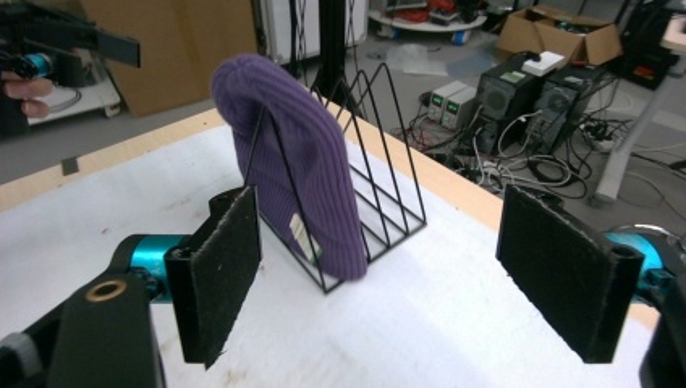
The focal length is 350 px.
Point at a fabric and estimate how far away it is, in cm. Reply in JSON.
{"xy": [329, 194], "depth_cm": 31.1}
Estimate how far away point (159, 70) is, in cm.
172.7
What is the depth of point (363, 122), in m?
0.649
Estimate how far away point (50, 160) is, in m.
1.570
